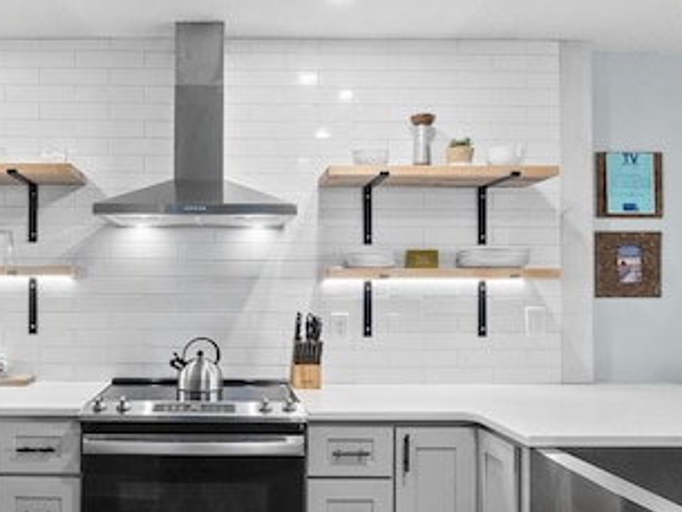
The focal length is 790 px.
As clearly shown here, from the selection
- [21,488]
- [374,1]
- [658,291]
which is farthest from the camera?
[658,291]

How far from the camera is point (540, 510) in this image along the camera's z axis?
2318mm

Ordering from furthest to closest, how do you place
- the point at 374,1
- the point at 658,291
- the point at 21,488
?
the point at 658,291, the point at 374,1, the point at 21,488

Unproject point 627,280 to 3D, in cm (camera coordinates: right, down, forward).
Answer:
(128, 12, 381)

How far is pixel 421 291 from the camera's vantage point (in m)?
3.61

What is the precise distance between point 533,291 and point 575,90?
921 mm

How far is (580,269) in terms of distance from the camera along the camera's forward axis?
3.73 metres

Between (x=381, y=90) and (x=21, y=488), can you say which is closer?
(x=21, y=488)

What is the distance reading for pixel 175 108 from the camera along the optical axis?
3300mm

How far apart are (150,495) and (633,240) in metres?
2.48

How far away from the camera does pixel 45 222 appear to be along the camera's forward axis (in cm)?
339

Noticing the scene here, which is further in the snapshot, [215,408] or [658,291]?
[658,291]

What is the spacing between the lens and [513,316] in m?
3.66

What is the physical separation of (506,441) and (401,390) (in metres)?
0.85

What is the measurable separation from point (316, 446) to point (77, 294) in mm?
1337

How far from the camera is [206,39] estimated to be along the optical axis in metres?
3.31

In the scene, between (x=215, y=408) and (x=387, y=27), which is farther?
(x=387, y=27)

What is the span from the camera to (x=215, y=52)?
3.31m

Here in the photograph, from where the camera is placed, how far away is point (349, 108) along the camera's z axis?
3.60m

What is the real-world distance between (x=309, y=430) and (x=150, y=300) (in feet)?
3.49

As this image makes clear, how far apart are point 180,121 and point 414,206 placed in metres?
1.10

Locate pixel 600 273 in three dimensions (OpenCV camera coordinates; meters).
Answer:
(1.16, 0.09, 3.79)

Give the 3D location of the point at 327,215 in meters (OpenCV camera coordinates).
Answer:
(-0.07, -0.17, 3.56)
